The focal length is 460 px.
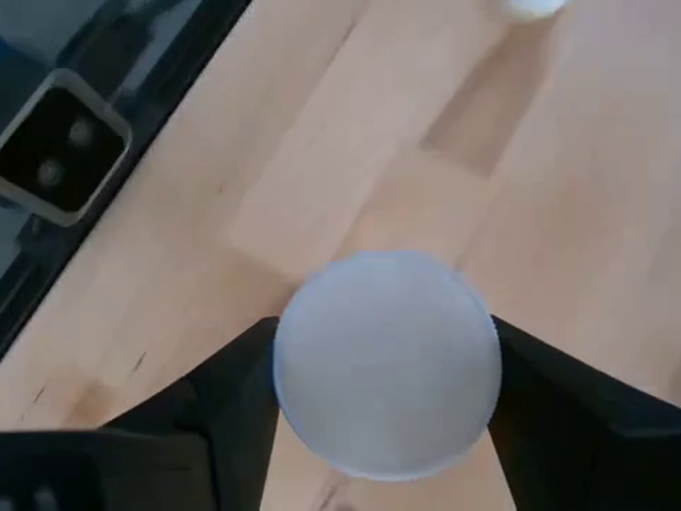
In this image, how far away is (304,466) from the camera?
156mm

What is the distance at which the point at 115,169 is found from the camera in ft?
0.598

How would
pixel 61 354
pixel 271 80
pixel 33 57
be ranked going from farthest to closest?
1. pixel 271 80
2. pixel 61 354
3. pixel 33 57

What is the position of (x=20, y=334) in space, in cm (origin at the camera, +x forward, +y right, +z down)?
(18.0, -12.8, 3.1)

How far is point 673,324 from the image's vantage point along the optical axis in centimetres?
15.4

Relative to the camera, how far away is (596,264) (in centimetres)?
16.2

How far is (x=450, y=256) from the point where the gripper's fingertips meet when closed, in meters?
0.069

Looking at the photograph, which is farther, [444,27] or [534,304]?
[444,27]

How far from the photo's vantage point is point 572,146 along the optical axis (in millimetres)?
174

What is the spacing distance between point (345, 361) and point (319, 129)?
4.85 inches

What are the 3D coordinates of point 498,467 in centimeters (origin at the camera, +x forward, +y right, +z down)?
(14.9, 5.2, 6.9)

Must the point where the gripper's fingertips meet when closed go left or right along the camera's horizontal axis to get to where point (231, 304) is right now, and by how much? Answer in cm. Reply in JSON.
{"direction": "left", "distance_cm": 5.1}

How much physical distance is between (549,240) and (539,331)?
0.109 feet

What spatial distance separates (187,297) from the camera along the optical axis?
176 millimetres

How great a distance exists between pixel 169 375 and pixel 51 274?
6.7cm

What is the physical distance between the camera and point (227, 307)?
173 mm

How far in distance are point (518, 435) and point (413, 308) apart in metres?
0.029

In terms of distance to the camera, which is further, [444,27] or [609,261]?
[444,27]

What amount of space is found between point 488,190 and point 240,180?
0.098m

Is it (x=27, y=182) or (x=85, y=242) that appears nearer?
(x=27, y=182)

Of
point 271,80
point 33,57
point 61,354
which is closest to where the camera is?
point 33,57

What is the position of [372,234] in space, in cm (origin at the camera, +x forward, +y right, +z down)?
(17.4, 1.2, -0.8)

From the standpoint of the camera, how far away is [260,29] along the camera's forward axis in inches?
8.12

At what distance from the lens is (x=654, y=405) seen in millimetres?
64

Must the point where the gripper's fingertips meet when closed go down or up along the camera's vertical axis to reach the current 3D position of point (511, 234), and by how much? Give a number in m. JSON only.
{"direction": "up", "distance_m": 0.026}

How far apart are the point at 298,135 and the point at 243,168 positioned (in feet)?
0.087

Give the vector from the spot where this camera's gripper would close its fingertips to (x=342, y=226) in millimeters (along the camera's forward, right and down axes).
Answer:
(67, -9, -30)
